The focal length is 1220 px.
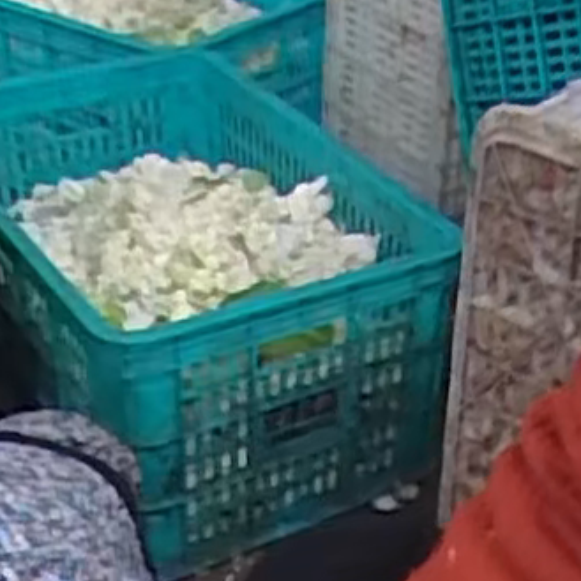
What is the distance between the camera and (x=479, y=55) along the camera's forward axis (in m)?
1.321

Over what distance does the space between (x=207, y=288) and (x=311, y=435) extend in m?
0.165

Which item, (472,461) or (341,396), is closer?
(472,461)

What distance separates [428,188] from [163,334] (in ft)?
2.433

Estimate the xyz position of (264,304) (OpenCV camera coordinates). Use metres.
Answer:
(-0.021, 0.012, 0.994)

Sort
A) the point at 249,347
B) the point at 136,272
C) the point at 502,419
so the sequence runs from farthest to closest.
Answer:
1. the point at 136,272
2. the point at 249,347
3. the point at 502,419

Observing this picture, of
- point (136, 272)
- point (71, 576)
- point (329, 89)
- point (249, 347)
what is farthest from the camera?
point (329, 89)

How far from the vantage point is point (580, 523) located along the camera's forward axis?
32.6cm

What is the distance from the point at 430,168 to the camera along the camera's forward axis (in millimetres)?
1600

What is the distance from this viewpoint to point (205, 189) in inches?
47.29

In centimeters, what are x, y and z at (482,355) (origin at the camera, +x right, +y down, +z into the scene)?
(13.3, 4.5, 83.6)

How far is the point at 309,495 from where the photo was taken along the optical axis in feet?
3.782

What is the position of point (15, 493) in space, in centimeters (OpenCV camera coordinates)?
(-13.9, 10.3, 62.6)

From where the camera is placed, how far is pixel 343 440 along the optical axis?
113.9 centimetres

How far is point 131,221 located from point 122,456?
436mm

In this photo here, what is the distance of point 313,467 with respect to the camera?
113.6cm

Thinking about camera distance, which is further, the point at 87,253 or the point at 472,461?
the point at 87,253

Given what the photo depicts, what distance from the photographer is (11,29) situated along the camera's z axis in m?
1.740

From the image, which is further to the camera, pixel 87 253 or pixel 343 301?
pixel 87 253

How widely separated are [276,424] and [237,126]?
1.428 feet

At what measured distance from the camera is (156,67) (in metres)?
1.488

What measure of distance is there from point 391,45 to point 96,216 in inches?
21.90

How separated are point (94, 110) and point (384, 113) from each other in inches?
14.99
